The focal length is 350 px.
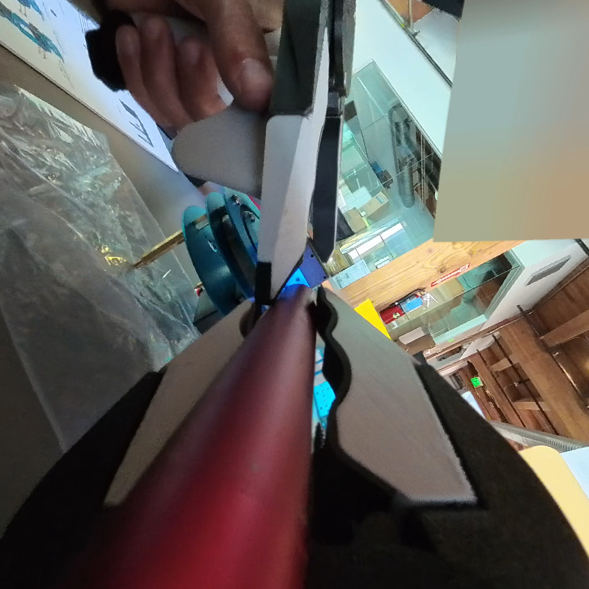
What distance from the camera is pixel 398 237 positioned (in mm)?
4637

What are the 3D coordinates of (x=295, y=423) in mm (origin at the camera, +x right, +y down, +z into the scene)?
(0, 26, 66)

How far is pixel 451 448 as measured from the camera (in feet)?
0.227

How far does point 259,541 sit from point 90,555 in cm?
2.5

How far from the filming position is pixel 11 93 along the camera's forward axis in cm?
20.4

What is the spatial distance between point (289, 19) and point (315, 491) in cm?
14.2

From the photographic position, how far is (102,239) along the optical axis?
20.3 cm

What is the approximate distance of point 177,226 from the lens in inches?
12.65

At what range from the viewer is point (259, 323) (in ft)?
0.356

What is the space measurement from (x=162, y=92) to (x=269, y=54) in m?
0.056

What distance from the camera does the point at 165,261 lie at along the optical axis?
25.9 centimetres

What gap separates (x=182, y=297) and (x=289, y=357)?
0.183 metres

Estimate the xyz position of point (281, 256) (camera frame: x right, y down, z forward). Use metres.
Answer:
(-0.004, -0.012, 0.127)

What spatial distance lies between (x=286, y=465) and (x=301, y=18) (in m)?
0.135

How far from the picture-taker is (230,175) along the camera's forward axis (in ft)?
0.449

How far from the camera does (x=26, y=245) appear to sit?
152mm

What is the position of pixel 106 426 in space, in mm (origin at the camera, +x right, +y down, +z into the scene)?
(-41, 30, 74)
